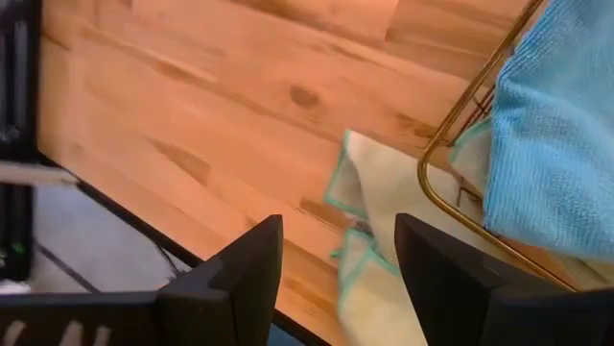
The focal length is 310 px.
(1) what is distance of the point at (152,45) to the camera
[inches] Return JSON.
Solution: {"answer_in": 15.2}
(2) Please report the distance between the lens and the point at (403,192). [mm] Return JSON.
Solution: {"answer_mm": 276}
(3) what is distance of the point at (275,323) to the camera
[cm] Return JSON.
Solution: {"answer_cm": 38.9}
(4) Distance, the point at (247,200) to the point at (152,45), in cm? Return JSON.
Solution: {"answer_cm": 22.8}
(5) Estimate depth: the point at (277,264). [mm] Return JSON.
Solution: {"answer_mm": 97}
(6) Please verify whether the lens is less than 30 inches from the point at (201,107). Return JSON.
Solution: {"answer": true}
